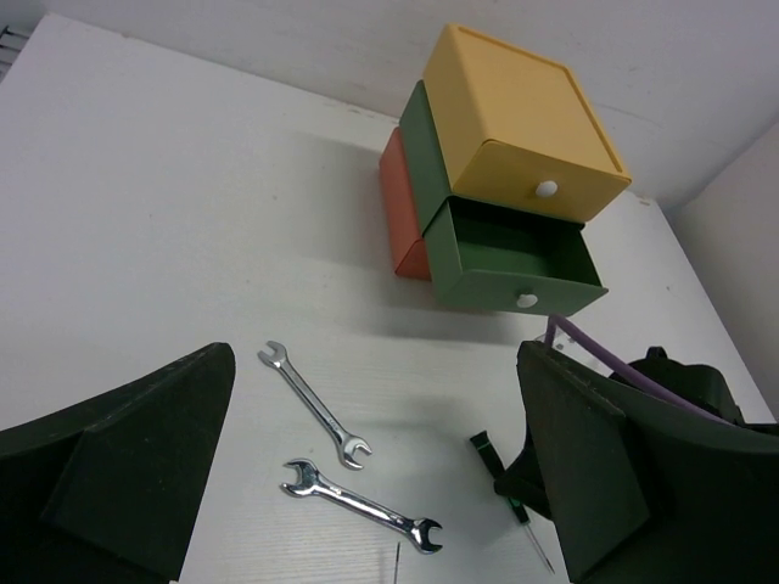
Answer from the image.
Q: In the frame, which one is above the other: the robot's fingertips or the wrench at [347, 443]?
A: the robot's fingertips
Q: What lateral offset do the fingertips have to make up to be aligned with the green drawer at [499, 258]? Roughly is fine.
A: 5 in to the right
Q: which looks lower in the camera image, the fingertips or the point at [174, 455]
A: the point at [174, 455]
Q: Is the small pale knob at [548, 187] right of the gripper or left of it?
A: right
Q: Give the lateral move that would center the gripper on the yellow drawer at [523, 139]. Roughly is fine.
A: 5 in to the right
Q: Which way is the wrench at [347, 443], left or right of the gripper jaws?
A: left
